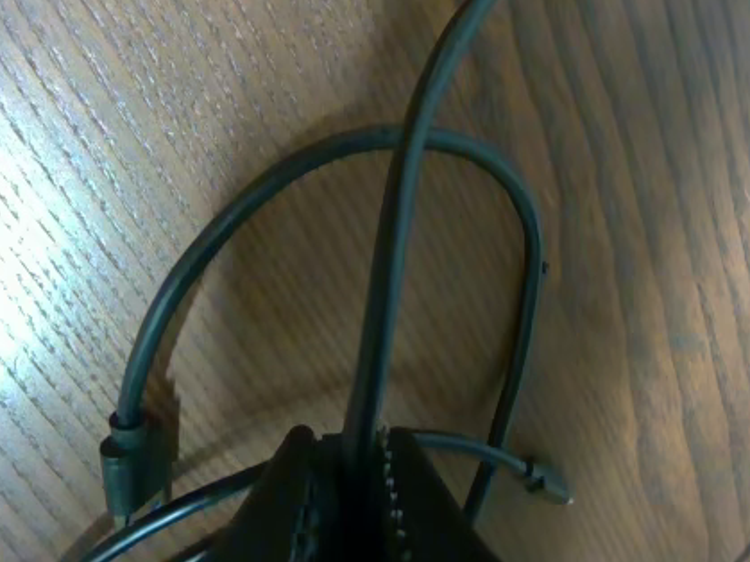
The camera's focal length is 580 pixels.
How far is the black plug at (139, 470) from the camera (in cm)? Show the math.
Actual span ≈ 1.6 cm
Endpoints: (102, 470), (169, 470)
Apparent span = 169 - 102 = 67 px
Distance from the camera = focal length * actual span / apparent span = 580 * 1.6 / 67 = 13.9 cm
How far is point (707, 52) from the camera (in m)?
0.161
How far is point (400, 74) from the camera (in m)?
0.138
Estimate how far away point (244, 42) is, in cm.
12.7
